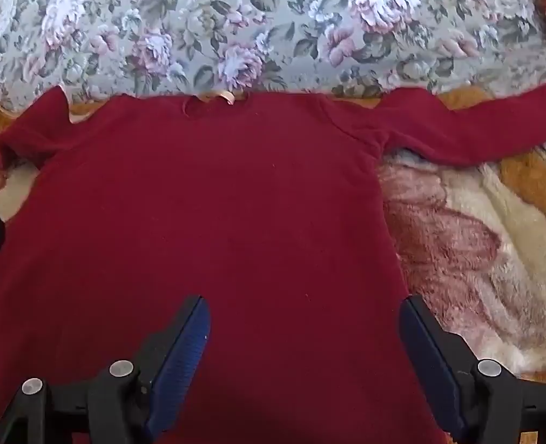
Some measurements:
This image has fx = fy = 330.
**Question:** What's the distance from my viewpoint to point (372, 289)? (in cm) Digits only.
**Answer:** 19.4

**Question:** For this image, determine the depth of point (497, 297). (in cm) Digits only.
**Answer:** 18.4

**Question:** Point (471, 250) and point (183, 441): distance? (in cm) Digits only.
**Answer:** 22.7

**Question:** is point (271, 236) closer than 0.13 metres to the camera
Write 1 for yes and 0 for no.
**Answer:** 0

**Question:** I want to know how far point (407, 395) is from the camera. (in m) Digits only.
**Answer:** 0.146

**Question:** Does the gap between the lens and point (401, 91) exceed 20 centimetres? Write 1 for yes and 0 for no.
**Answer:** 1

